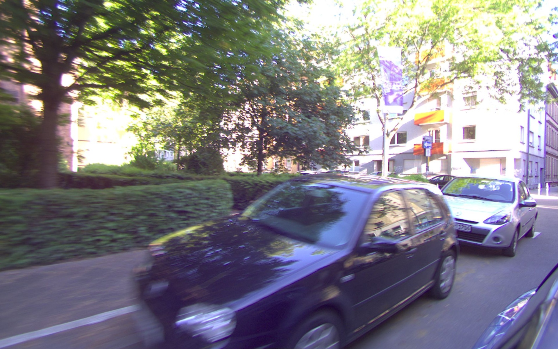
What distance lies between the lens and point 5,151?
8.67 metres

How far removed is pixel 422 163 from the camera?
27.8 metres

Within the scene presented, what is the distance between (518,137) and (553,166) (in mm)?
19092

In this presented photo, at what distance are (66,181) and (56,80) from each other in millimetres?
7554

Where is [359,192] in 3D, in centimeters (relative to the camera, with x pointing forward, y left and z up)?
(284, -84, -20)

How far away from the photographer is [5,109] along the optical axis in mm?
8116

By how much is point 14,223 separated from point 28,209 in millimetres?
246

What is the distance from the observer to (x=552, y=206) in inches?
529

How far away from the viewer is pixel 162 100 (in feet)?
25.2

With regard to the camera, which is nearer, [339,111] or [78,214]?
[78,214]

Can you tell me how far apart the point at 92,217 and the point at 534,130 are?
1445 inches

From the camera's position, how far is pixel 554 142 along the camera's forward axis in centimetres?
3584

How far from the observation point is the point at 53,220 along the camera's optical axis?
154 inches

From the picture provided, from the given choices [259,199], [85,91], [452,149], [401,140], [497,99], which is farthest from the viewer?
[401,140]

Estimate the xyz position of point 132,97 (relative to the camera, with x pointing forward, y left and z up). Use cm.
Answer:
(774, 382, 191)

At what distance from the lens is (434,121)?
2676 centimetres

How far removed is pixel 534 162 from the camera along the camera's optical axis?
91.2ft

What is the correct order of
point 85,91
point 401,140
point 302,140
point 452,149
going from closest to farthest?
point 85,91, point 302,140, point 452,149, point 401,140

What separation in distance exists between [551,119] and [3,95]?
47.2 metres

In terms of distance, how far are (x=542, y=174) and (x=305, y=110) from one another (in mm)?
32083

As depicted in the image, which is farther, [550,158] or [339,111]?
[550,158]

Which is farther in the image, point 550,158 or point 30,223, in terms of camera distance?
point 550,158

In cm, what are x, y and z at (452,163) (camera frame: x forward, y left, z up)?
(2564, -1578, 71)
